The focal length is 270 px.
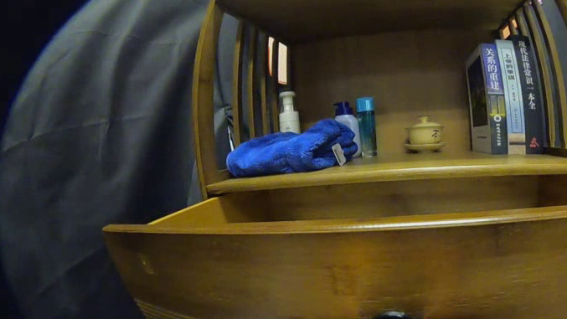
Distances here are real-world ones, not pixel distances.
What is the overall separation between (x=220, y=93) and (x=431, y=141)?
1.094 metres

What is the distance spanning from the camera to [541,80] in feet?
1.031

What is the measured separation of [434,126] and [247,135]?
15.01 inches

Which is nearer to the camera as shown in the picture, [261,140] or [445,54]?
[261,140]

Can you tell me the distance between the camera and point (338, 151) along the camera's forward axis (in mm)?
441

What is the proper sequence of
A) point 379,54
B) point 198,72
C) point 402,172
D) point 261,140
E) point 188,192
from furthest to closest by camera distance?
point 188,192 > point 379,54 > point 261,140 > point 198,72 > point 402,172

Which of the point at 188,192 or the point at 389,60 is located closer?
the point at 389,60

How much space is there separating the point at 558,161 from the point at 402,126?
41.4 centimetres

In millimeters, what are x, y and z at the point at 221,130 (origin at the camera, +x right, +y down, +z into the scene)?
(-311, -169, 1324)

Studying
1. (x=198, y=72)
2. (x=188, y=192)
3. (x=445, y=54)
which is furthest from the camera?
(x=188, y=192)

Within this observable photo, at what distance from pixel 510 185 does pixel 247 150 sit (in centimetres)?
43.6

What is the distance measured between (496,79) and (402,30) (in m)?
0.341

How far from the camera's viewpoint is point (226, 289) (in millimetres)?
172

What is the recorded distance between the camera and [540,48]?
0.988 ft

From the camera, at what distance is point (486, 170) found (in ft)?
0.799

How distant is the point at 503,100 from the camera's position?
364 millimetres

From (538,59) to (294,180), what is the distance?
1.618 ft

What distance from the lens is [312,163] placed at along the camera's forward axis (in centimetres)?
38.3

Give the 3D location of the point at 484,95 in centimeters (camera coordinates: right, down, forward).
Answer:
(35.1, -15.9, 40.2)

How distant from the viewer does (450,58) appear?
56.3cm

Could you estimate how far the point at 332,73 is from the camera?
2.313 ft

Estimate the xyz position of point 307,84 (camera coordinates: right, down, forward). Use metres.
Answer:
(0.051, -0.238, 0.739)

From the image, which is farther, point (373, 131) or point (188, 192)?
point (188, 192)
